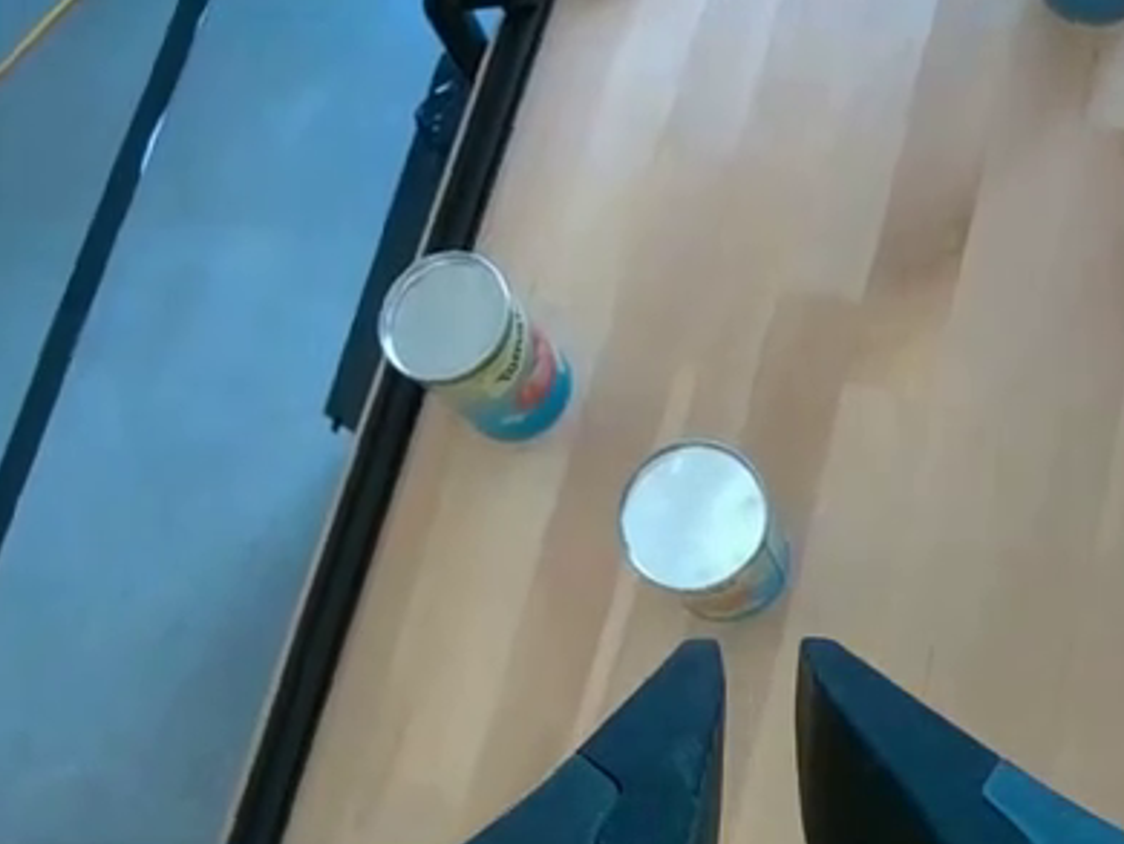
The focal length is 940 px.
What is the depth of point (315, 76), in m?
1.73
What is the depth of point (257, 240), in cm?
166.3
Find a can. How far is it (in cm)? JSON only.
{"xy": [465, 344], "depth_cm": 45.5}
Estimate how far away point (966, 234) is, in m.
0.51
